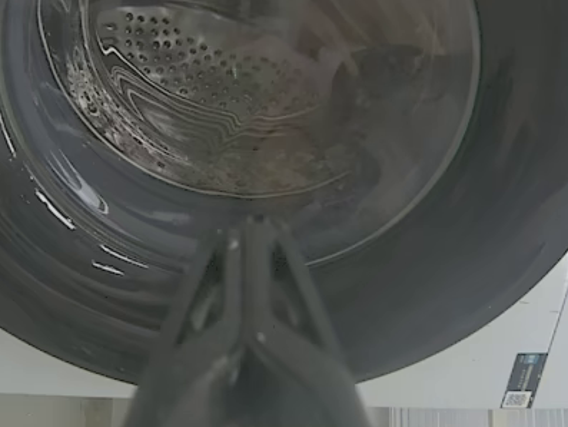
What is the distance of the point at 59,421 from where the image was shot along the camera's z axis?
5.081 feet

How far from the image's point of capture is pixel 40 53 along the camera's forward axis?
48.0 cm

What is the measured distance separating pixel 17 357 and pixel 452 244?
14.54 inches

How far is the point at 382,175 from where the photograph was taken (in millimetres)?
508

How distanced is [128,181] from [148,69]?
94 millimetres

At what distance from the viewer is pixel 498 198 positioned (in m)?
0.468

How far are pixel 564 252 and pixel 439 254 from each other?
0.081 meters

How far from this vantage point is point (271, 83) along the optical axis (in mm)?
506

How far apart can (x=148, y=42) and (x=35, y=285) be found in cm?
19.2

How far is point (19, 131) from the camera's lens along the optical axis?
0.476m

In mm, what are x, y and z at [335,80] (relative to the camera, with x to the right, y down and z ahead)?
(35, -93, 493)

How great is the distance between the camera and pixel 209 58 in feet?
1.640

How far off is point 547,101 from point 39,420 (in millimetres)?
1305

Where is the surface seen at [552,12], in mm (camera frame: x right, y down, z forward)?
(149, -112, 395)

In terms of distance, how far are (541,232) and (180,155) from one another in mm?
268

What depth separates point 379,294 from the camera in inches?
20.28

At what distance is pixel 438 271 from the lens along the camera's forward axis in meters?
0.499

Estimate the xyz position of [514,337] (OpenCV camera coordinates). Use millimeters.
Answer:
(183, 99, 572)
